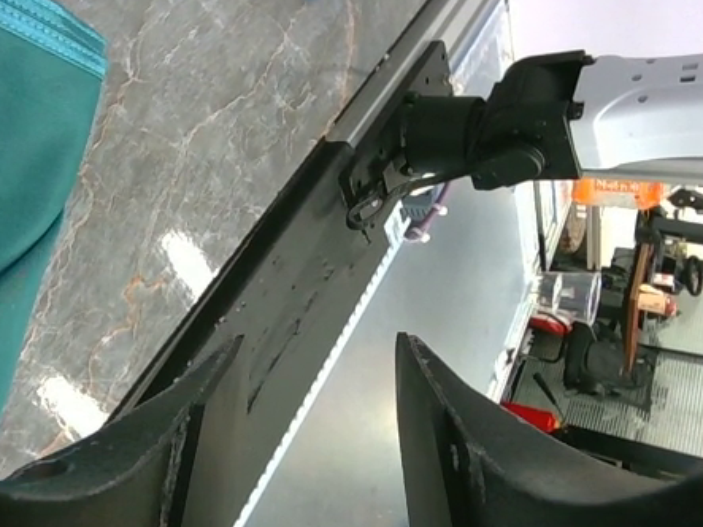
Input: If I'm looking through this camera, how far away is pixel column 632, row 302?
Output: Pixel column 632, row 302 is at a depth of 334 centimetres.
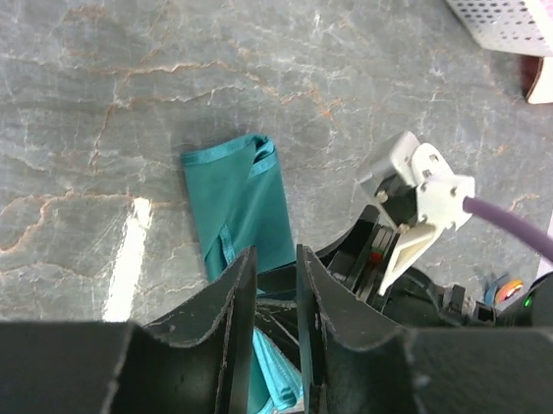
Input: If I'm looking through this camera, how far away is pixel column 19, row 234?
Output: Pixel column 19, row 234 is at a depth of 23 centimetres.
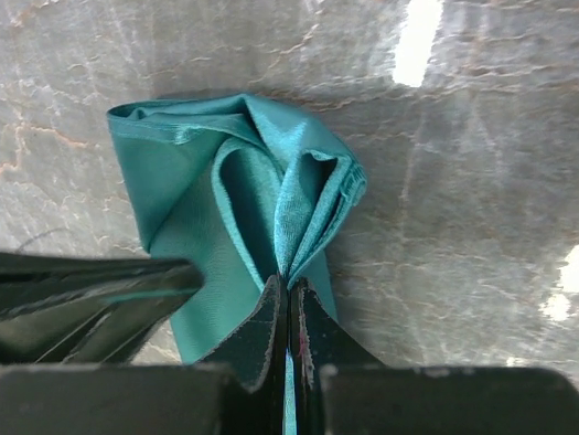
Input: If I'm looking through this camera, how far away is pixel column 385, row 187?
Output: Pixel column 385, row 187 is at a depth of 16 centimetres.
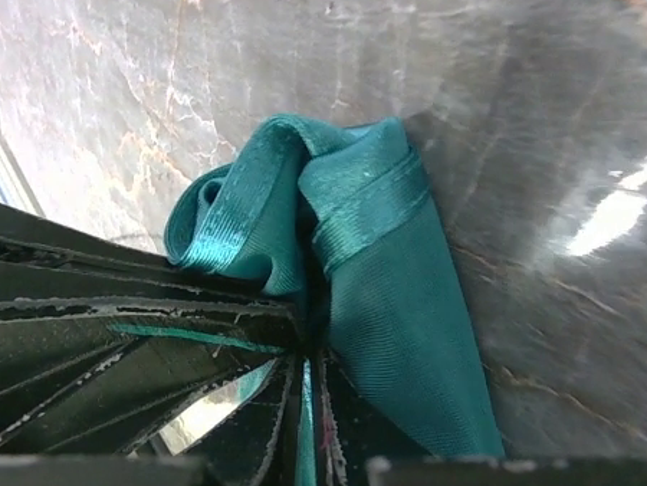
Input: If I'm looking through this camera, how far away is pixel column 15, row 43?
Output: Pixel column 15, row 43 is at a depth of 36 centimetres.
